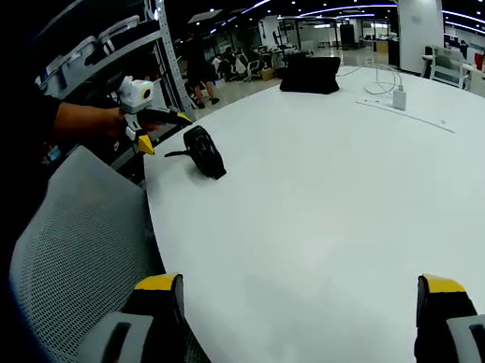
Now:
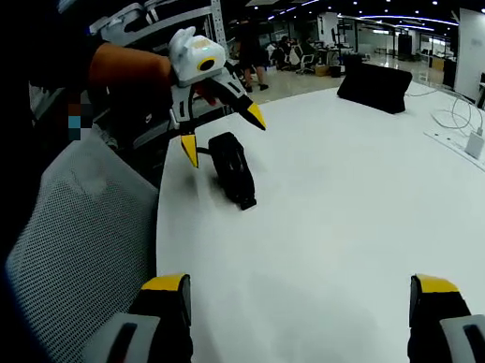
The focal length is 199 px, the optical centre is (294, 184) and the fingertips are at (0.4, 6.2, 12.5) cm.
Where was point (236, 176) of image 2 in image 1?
[209, 156]
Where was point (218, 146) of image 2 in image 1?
[192, 136]
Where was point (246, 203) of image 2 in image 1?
[218, 174]
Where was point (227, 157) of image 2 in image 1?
[199, 141]
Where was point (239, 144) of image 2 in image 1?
[207, 133]
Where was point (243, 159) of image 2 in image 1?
[212, 143]
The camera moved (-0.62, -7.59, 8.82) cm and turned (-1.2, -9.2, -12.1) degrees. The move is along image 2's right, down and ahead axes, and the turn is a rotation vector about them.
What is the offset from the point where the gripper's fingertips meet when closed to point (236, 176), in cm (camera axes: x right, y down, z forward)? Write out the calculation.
In image 1: (209, 156)
Lens distortion: too large to triangulate
Depth ≈ 25.6 cm
Right of the camera ≈ -7.7 cm
Down from the camera ≈ -1.1 cm
Offset = (right, down, depth) − fingertips = (-7.7, -1.1, 25.6) − (0.4, 6.2, 12.5) = (-8.1, -7.3, 13.1) cm
Between the fingers? no
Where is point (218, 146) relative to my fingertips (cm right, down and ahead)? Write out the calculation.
In image 1: (192, 136)
Lens distortion: too large to triangulate
Depth ≈ 25.8 cm
Right of the camera ≈ -10.5 cm
Down from the camera ≈ -5.3 cm
Offset = (right, down, depth) − fingertips = (-10.5, -5.3, 25.8) − (0.4, 6.2, 12.5) = (-10.9, -11.5, 13.3) cm
Between the fingers? no
